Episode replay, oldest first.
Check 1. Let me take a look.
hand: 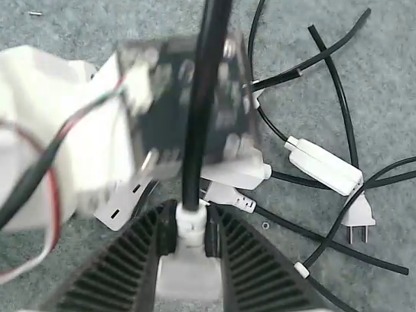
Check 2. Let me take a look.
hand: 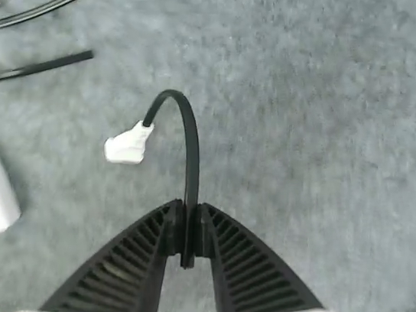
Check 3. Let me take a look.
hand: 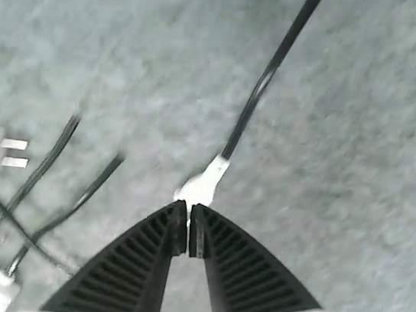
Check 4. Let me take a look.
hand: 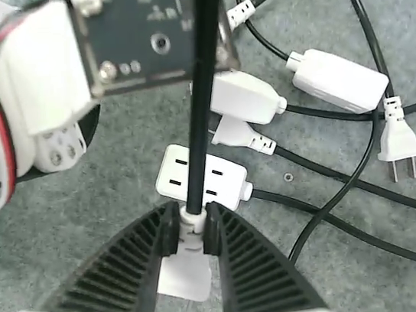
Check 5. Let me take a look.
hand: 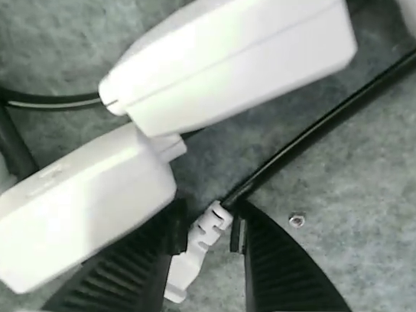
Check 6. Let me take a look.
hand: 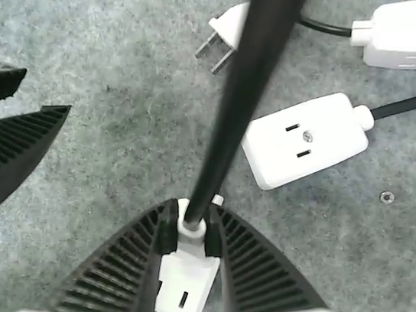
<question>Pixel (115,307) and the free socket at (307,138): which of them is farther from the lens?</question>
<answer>free socket at (307,138)</answer>
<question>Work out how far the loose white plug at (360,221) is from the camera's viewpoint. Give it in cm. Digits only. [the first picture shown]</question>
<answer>27.6</answer>
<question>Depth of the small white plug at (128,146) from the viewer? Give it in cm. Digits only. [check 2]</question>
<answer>23.8</answer>
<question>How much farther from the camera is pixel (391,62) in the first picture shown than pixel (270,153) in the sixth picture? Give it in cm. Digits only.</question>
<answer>15.9</answer>
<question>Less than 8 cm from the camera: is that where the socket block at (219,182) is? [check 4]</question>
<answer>no</answer>
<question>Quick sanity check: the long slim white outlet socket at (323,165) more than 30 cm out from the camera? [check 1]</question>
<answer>no</answer>
